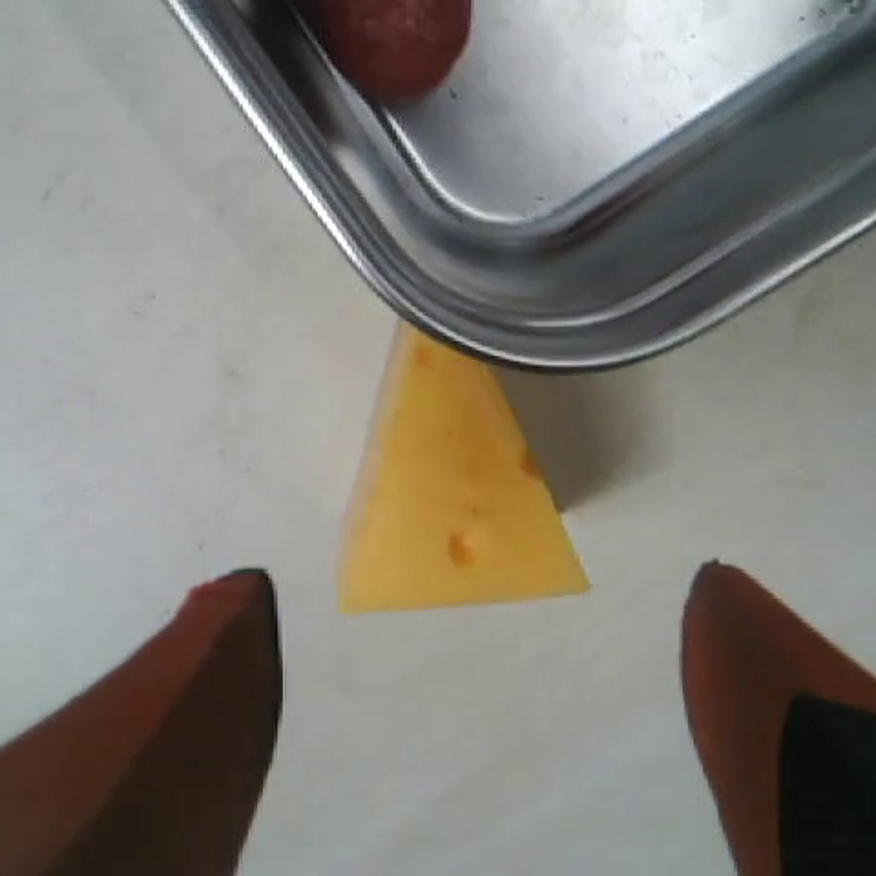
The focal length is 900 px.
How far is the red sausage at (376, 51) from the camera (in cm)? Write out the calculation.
Real size ≈ 2.4 cm
Edges: (327, 51), (460, 51)
Size in pixels = 460 - 327 = 133 px
Depth = focal length × real size / size in pixels = 900 × 2.4 / 133 = 16.2 cm
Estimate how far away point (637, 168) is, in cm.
19.0
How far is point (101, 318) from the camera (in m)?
0.186
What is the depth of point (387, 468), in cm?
16.8
